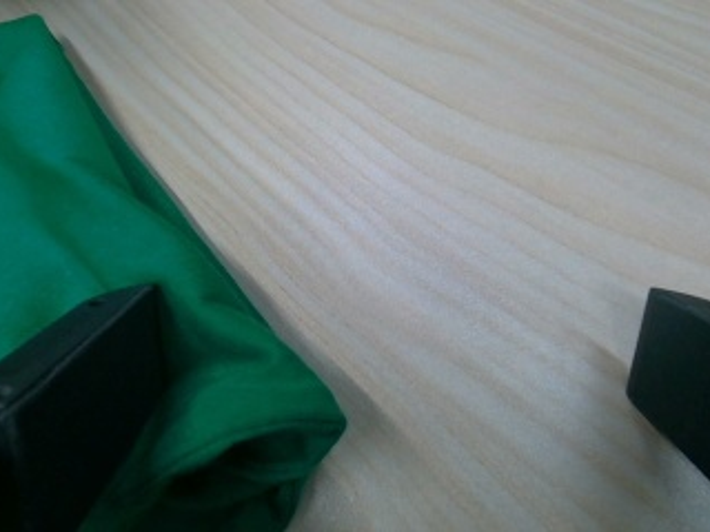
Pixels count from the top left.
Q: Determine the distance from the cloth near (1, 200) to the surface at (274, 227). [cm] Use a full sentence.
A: The distance separating the cloth near (1, 200) and the surface at (274, 227) is roughly 6.6 cm.
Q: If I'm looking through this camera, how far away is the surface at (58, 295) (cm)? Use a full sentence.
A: The surface at (58, 295) has a depth from the camera of 9.7 cm.
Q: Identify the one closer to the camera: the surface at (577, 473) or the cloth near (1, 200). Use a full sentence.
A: Out of the surface at (577, 473) and the cloth near (1, 200), closest to the camera is the surface at (577, 473).
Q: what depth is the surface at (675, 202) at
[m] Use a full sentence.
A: The camera is separated from the surface at (675, 202) by 0.118 m.
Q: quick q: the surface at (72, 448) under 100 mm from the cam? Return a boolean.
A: True
